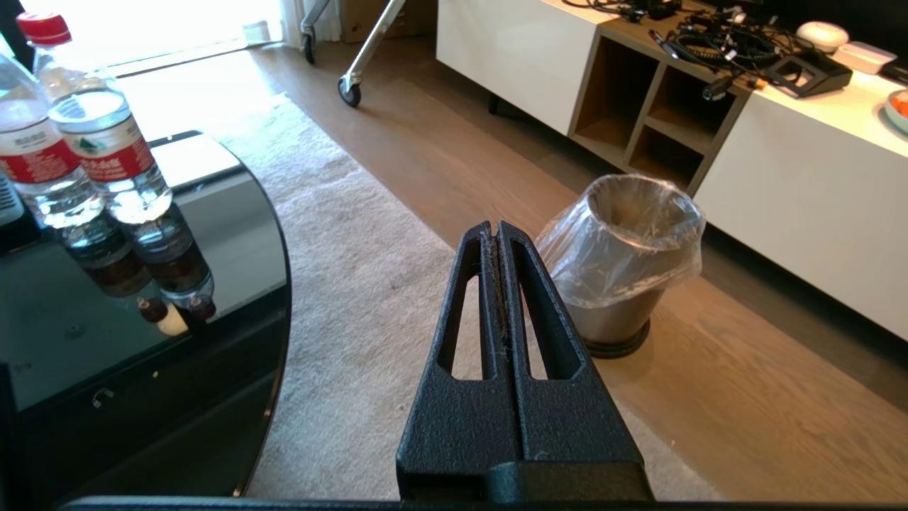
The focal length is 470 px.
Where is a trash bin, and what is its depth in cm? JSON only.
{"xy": [624, 262], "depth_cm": 73.7}
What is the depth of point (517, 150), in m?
1.443
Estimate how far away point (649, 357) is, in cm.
94.8
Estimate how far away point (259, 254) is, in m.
0.480
